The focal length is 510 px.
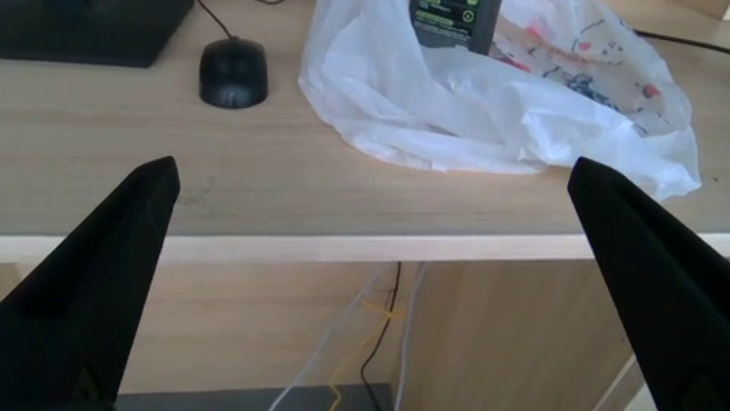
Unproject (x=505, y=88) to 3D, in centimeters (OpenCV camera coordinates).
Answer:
(7.6, -6.3, 27.7)

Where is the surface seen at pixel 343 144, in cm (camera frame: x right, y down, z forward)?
(-1.5, -4.1, 34.5)

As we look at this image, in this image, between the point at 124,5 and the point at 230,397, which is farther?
the point at 230,397

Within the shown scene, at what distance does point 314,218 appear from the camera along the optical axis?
281mm

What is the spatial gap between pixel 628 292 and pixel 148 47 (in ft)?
1.361

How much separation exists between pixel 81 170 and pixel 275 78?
17.6cm

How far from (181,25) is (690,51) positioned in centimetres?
53.8

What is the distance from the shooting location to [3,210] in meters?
0.258

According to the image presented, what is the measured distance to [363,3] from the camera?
1.209ft

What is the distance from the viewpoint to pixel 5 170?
284 mm

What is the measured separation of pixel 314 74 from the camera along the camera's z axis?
1.208ft

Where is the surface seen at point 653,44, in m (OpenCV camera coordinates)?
(0.320, -0.179, 0.573)

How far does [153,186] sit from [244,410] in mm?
1153

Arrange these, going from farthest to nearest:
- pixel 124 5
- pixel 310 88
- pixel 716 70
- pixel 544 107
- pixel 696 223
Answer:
pixel 716 70 → pixel 124 5 → pixel 310 88 → pixel 696 223 → pixel 544 107

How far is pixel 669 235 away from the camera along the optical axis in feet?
0.337

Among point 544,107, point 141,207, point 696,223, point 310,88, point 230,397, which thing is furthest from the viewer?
point 230,397

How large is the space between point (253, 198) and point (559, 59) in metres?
0.336

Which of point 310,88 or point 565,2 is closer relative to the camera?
point 310,88

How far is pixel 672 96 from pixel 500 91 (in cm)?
19.8

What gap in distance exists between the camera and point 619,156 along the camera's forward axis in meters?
0.281

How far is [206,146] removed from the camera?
32.7 cm

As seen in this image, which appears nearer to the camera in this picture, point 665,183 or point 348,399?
point 665,183

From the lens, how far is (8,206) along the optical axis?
26.1cm
